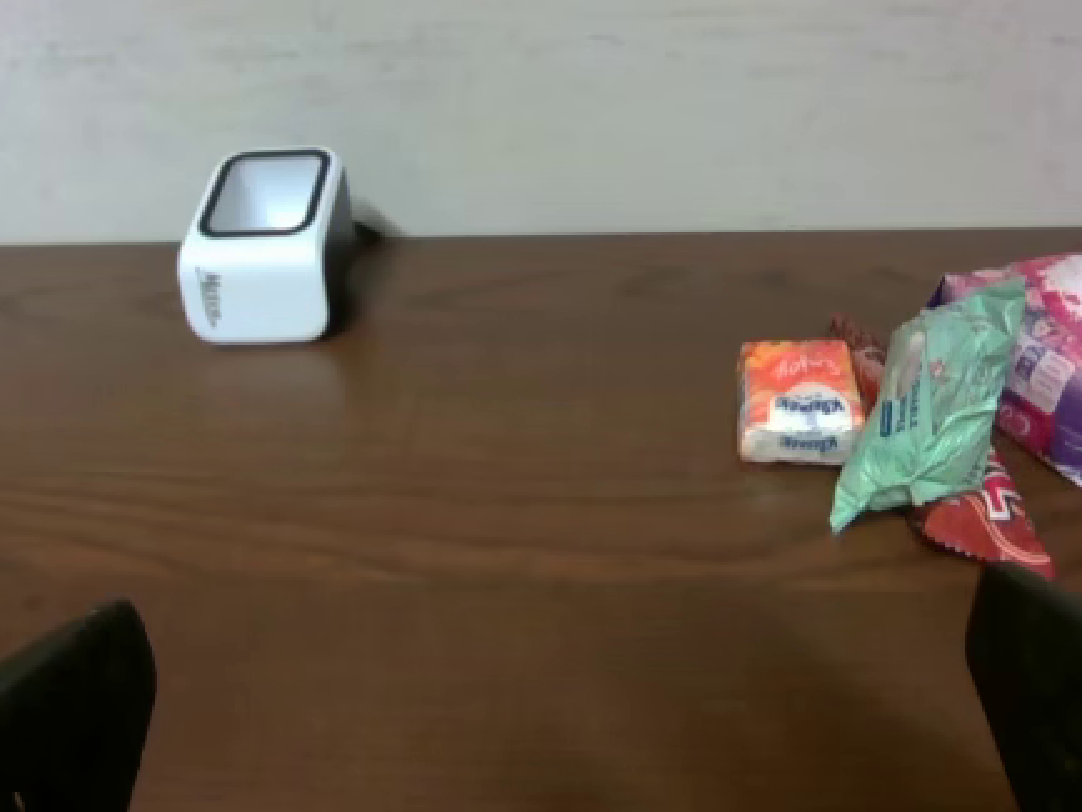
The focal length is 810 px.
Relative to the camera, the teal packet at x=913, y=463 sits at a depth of 31cm.
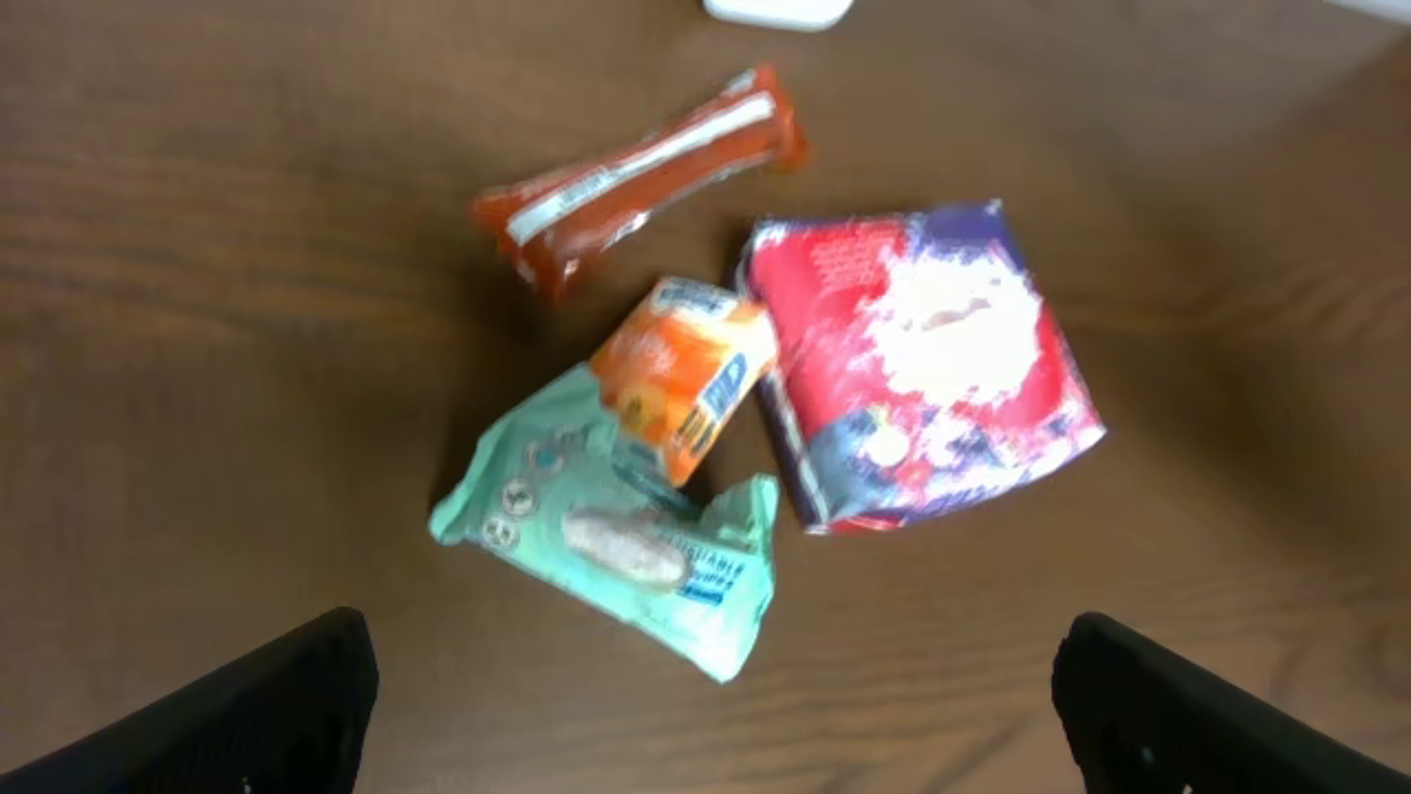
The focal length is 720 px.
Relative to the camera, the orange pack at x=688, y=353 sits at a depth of 26cm.
